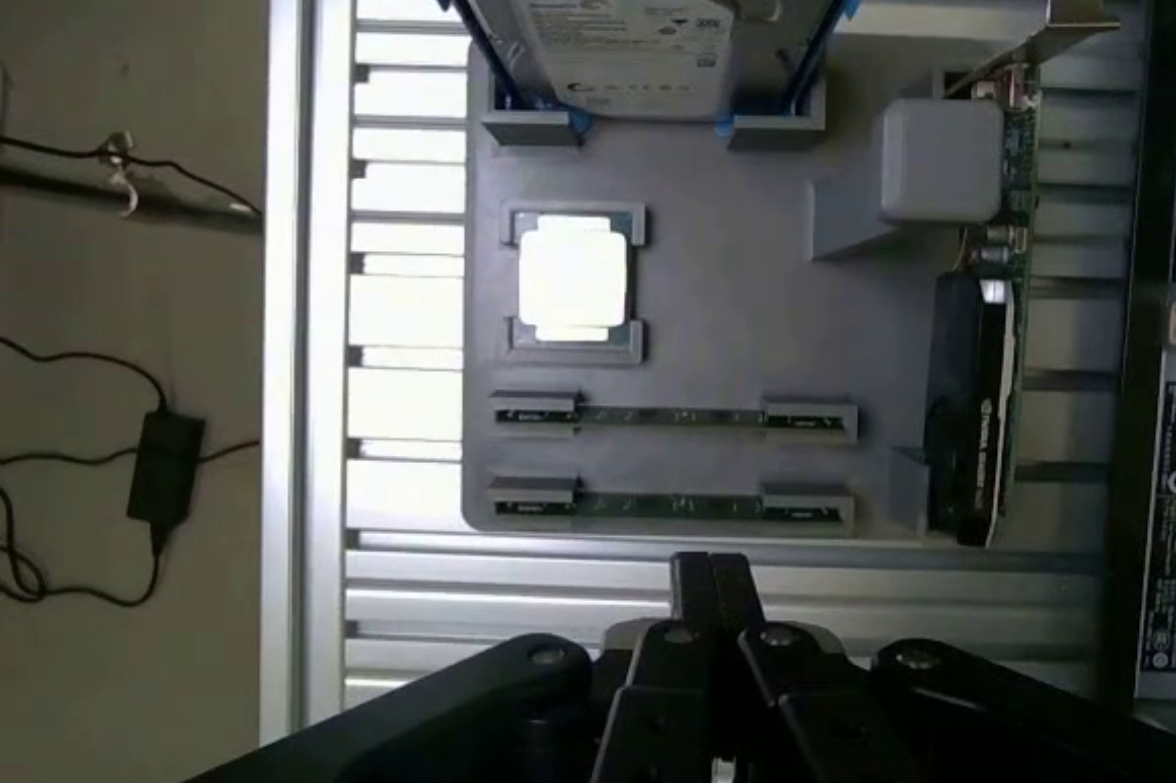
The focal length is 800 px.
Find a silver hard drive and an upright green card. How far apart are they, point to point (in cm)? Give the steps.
Silver hard drive: at (633, 37), depth ≈ 23.8 cm
Upright green card: at (974, 402), depth ≈ 26.1 cm
Offset across the image ≈ 15.7 cm
Depth offset = 26.1 - 23.8 = 2.3 cm
Distance = √(offset across the image² + depth offset²) = √(15.7² + 2.3²) = 15.9 cm
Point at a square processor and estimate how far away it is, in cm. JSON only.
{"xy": [572, 278], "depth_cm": 31.8}
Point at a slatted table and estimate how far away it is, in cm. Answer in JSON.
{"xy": [404, 605], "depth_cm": 34.3}
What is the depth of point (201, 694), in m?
1.20
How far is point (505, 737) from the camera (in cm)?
9.5
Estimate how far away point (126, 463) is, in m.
1.19
